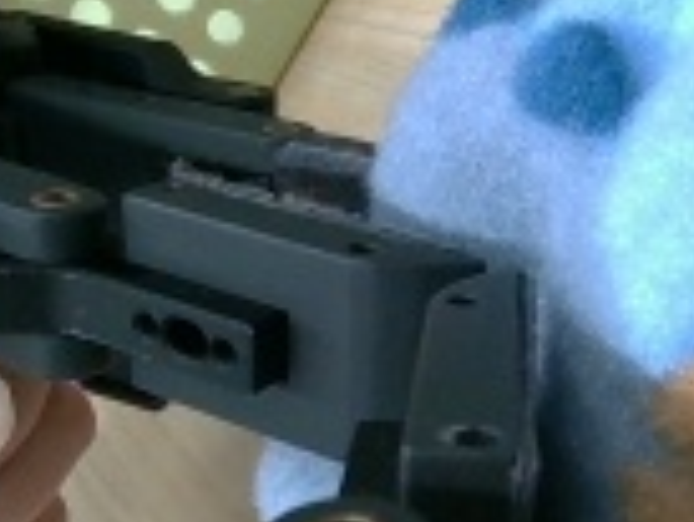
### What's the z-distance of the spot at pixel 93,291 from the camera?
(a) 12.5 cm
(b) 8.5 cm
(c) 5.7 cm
(a) 12.5 cm

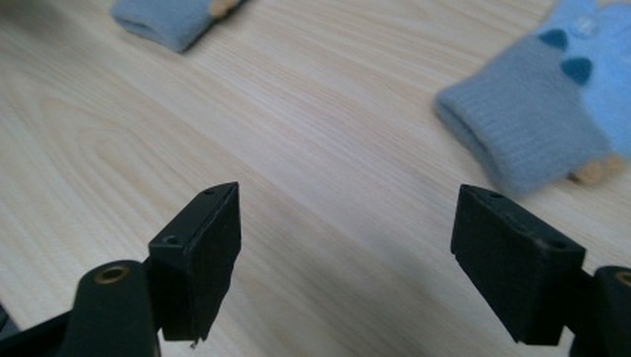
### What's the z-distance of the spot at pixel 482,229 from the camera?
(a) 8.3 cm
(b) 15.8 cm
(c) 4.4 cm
(a) 8.3 cm

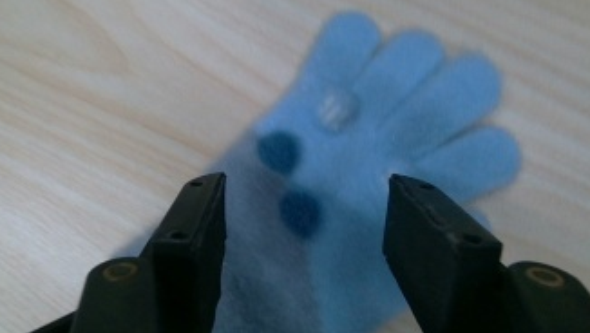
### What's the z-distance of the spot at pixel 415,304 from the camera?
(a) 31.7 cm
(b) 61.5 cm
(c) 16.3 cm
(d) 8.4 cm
(d) 8.4 cm

